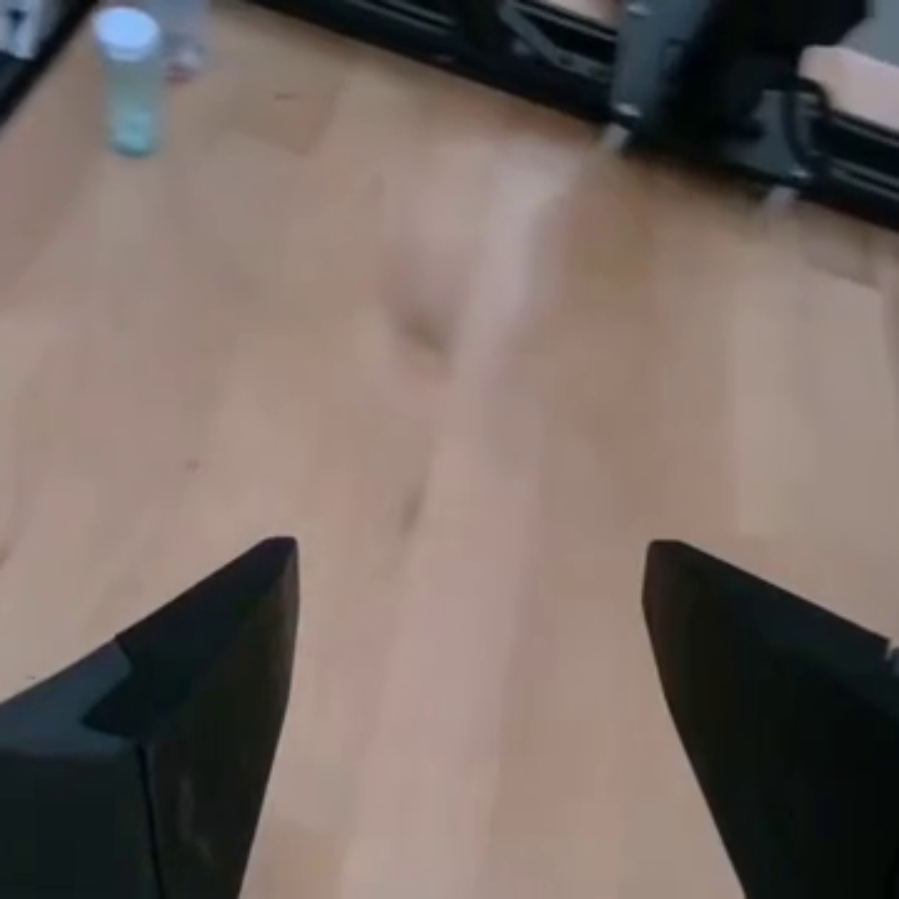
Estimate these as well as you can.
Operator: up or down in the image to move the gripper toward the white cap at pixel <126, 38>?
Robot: up
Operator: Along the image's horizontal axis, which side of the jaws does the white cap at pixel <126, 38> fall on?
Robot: left
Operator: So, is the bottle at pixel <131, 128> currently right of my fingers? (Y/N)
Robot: N
